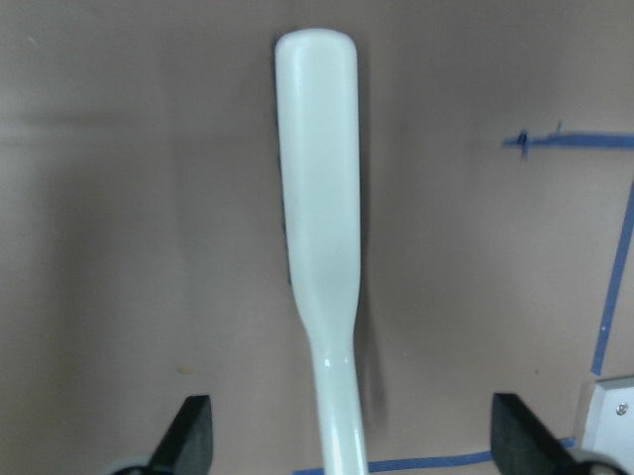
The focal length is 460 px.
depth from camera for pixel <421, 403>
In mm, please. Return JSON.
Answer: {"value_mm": 344}
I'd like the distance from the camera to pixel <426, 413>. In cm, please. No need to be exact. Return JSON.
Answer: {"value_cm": 35}
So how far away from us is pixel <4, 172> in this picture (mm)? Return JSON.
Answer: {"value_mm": 248}
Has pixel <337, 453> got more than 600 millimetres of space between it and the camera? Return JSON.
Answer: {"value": false}
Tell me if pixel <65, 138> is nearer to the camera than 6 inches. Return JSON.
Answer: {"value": false}
